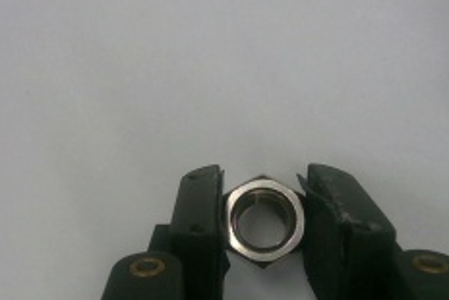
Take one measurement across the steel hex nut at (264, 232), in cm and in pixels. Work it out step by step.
Real size ≈ 2.1 cm
Edges: (264, 177), (264, 266)
Apparent size = 266 − 177 = 89 px
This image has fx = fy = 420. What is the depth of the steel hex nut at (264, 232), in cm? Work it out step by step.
Distance = focal length × real size / apparent size = 420 × 2.1 / 89 = 9.9 cm
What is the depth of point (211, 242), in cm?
7.5
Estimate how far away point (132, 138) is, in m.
0.13
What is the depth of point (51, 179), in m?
0.14
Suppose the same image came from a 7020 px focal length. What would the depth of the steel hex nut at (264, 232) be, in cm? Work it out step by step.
Distance = focal length × real size / apparent size = 7020 × 2.1 / 89 = 165.6 cm
